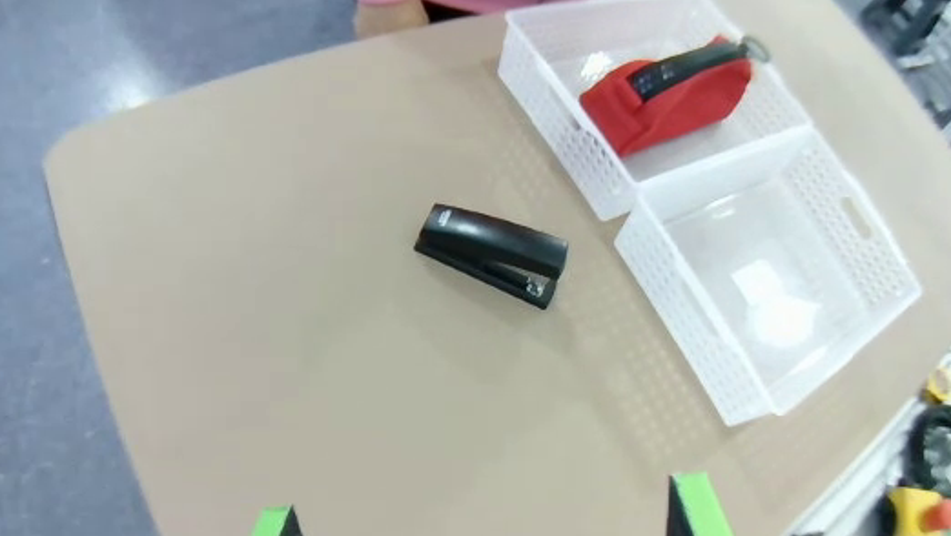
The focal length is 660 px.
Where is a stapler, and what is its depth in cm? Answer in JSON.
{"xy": [490, 257], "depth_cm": 50.3}
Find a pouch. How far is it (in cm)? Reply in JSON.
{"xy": [665, 93], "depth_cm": 54.1}
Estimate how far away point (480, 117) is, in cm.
60.7
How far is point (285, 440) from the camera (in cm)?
45.6
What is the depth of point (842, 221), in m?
0.61
